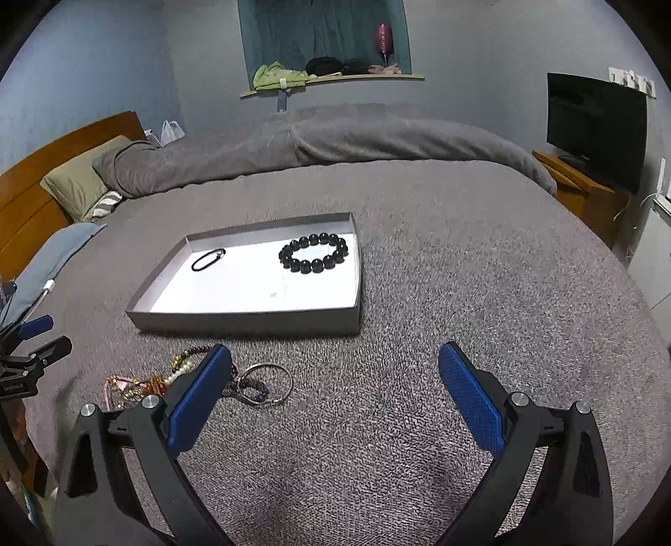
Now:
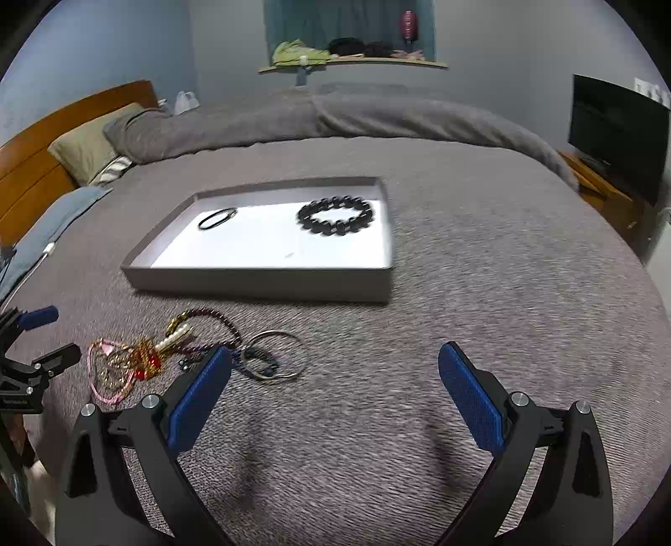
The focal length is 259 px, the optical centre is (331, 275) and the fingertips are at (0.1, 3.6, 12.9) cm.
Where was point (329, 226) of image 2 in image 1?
[308, 264]
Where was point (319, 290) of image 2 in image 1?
[299, 326]
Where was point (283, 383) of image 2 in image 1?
[272, 407]
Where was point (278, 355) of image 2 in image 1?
[268, 384]
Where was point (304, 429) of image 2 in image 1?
[291, 442]
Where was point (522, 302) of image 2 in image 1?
[482, 323]
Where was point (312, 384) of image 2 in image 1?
[296, 407]
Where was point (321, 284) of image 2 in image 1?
[299, 322]
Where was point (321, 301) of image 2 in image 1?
[301, 336]
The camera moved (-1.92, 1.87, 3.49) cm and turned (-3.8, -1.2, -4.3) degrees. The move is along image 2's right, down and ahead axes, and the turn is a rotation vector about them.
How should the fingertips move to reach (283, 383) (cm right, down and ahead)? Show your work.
Match in image 1: (272, 407)
Lens distortion: too large to triangulate
Depth ≈ 15.9 cm
Right of the camera ≈ -3.2 cm
Down from the camera ≈ 7.2 cm
Offset = (right, down, depth) - fingertips = (-3.2, 7.2, 15.9) - (0.1, 3.6, 12.9) = (-3.3, 3.6, 3.0) cm
Is that point where the fingertips would close? no
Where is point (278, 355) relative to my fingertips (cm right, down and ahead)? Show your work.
Match in image 1: (268, 384)
Lens distortion: too large to triangulate
Depth ≈ 17.6 cm
Right of the camera ≈ -3.8 cm
Down from the camera ≈ 5.7 cm
Offset = (right, down, depth) - fingertips = (-3.8, 5.7, 17.6) - (0.1, 3.6, 12.9) = (-3.9, 2.1, 4.7) cm
Is that point where the fingertips would close? no
